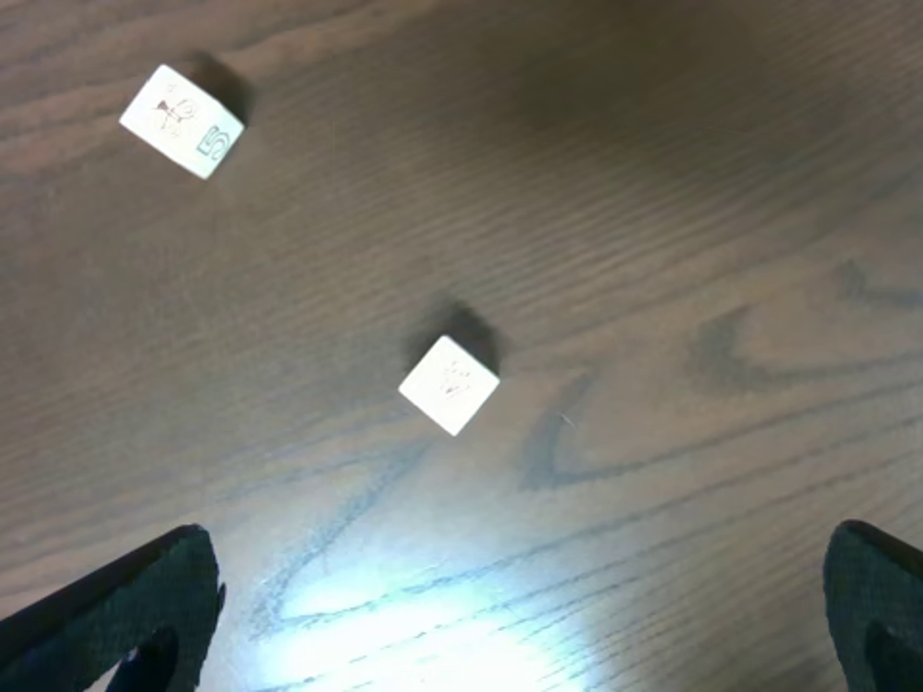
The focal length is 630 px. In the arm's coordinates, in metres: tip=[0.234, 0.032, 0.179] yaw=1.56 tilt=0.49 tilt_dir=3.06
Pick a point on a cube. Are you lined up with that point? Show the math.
Cube: pixel (177, 118)
Spot straight below the gripper: (498, 443)
Offset right in the picture ≈ -0.132 m
Offset up in the picture ≈ 0.136 m
Picture right, in the arm's axes = (cos(yaw), sin(yaw)) = (cos(1.56), sin(1.56)) = (0.011, 1.000)
Picture up, in the arm's axes = (-sin(yaw), cos(yaw)) = (-1.000, 0.011)
Move = offset right × picture right + offset up × picture up = -0.132 × (0.011, 1.000) + 0.136 × (-1.000, 0.011) = (-0.137, -0.131) m
Goal = tip + move = (0.234, 0.032) + (-0.137, -0.131) = (0.097, -0.099) m
Distance to move = √((-0.137)² + (-0.131)²) = 0.190 m
Lined up (within 0.02 m)? 0.190 ≥ 0.02, so no
